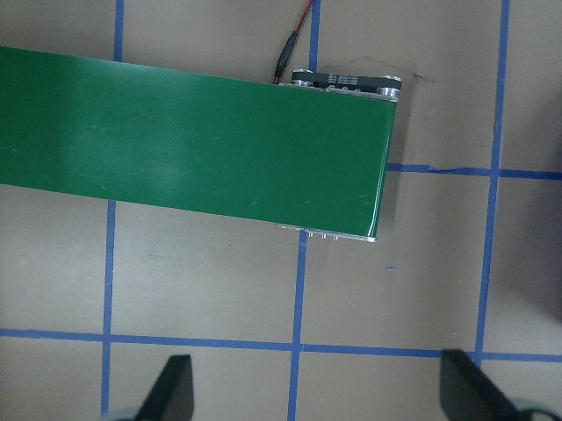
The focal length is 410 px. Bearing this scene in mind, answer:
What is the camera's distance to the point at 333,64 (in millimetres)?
506

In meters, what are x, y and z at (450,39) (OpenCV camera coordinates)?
(0.205, -0.210, 0.506)

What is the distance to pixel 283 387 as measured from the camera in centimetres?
53.1

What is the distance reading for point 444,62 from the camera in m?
0.508

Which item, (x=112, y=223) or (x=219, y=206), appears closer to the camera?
(x=219, y=206)

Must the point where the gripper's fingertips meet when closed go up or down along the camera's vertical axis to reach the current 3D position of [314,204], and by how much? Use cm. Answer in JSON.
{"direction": "up", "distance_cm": 6.3}

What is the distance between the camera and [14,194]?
511 millimetres

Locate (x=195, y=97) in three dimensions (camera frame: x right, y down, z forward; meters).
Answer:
(-0.099, -0.120, 0.441)

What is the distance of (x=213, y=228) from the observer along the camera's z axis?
51.6 cm

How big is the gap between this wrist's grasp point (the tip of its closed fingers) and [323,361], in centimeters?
39.8

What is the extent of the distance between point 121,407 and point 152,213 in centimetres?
26.0

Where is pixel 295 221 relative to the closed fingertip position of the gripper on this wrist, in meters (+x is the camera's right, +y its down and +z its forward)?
(-0.001, -0.045, 0.286)

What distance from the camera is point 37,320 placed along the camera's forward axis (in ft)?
1.711

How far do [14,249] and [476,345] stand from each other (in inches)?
24.00

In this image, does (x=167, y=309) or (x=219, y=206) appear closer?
(x=219, y=206)

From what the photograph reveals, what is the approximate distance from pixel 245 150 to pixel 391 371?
34.4 centimetres

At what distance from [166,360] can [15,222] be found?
10.29 inches

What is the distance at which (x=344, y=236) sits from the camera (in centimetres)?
45.3

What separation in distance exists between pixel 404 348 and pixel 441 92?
333 mm

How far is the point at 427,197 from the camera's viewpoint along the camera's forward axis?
519mm

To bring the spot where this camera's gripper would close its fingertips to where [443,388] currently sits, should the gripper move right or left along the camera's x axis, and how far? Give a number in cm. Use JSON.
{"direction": "right", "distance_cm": 4.5}

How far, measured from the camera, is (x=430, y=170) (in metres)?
0.516

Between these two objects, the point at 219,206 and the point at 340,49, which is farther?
the point at 340,49

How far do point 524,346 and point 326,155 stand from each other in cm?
37.2

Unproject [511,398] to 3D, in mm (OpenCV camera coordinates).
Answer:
(300, 254, 537)
